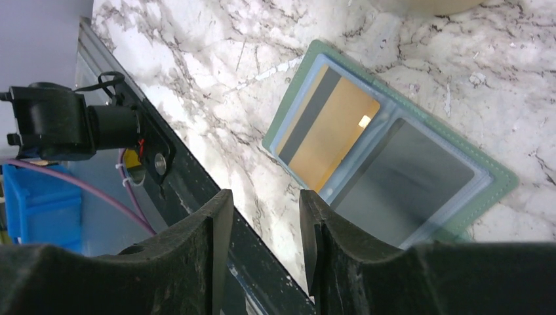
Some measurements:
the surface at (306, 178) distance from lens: 23 centimeters.
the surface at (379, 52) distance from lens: 19 centimeters.
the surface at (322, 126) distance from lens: 21 centimeters.
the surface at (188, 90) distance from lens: 34 centimeters.
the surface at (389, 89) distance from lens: 19 centimeters.
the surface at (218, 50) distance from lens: 30 centimeters.
